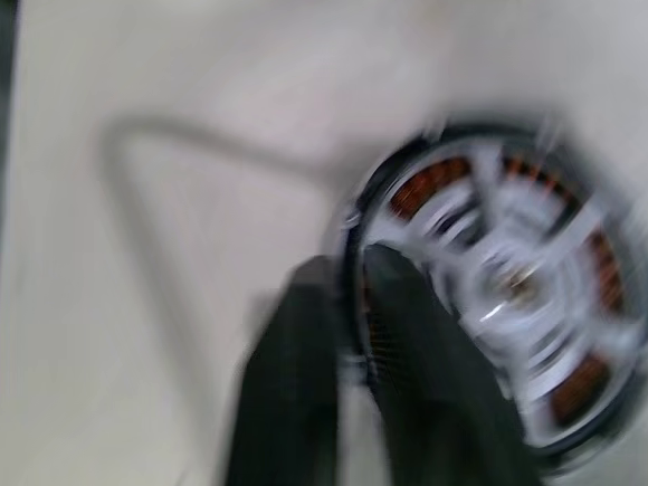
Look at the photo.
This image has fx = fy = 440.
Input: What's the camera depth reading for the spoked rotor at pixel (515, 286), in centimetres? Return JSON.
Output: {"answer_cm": 11.9}
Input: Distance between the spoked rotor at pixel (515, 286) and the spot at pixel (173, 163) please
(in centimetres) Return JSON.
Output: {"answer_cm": 10.5}
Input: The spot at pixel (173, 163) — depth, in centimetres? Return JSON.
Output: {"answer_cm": 13.5}
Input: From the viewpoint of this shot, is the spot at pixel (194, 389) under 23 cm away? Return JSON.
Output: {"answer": true}
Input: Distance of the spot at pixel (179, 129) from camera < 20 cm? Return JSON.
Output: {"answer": true}
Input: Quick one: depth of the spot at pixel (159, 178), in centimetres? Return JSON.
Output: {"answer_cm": 13.4}
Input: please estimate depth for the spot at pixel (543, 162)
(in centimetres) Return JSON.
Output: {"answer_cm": 12.4}
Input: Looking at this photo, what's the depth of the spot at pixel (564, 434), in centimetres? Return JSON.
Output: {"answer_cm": 11.4}
